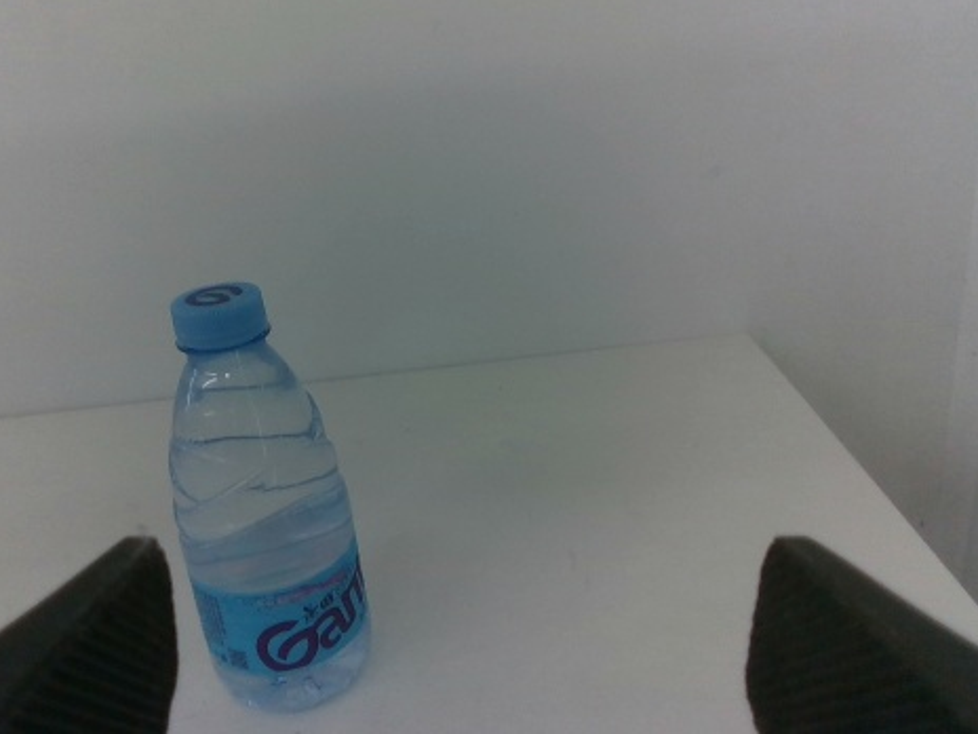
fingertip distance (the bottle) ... 9 inches
